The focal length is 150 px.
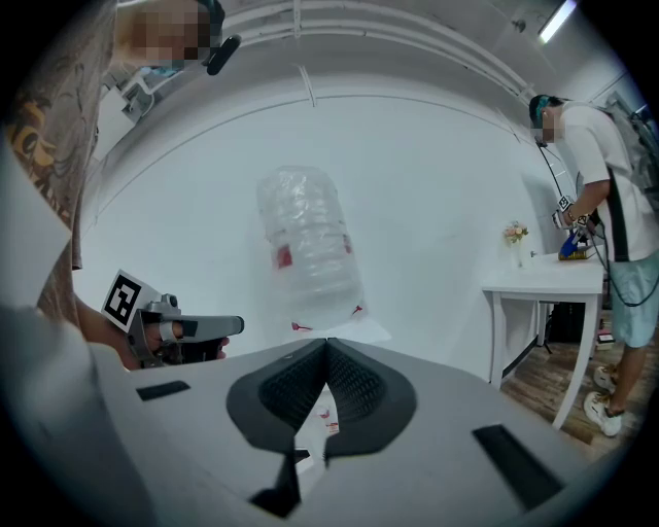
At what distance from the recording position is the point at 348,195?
2.232 ft

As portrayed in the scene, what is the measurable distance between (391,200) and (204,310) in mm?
1047

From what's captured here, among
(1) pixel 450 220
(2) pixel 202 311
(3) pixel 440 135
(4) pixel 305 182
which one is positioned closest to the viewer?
(4) pixel 305 182

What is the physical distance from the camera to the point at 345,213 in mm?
670

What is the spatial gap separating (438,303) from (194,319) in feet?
2.777

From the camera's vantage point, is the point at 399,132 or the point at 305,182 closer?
the point at 305,182

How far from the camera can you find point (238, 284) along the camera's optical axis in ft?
2.077

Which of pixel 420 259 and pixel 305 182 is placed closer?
pixel 305 182

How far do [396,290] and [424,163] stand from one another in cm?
73.9

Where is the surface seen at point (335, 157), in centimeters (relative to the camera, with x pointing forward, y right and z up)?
(70.3, 3.5, 53.2)

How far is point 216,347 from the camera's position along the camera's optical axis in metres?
0.179

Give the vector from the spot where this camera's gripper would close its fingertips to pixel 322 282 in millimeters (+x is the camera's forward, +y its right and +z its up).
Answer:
(286, -7, 2)

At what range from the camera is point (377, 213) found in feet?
2.206

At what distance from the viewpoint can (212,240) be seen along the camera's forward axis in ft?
2.136

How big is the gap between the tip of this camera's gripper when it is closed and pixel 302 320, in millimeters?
340

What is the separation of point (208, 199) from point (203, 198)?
0.042 metres

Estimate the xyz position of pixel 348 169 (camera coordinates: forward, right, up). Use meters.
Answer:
(0.697, 0.100, 0.461)

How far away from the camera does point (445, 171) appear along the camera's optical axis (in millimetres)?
713

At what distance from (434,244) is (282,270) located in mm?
690

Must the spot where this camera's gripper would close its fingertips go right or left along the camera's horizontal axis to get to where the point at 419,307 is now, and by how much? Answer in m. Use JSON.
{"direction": "right", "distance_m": 0.420}

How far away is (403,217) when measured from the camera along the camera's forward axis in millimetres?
673

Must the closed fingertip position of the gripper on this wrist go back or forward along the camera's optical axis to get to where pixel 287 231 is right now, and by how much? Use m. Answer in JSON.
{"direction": "forward", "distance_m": 0.294}

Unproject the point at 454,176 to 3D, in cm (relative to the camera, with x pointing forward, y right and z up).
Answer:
(71.2, 76.0, 51.8)

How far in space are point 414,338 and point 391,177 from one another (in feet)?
2.570

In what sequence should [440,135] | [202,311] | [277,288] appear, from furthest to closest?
[440,135], [202,311], [277,288]

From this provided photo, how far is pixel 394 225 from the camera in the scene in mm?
668

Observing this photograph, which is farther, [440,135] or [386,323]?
[440,135]
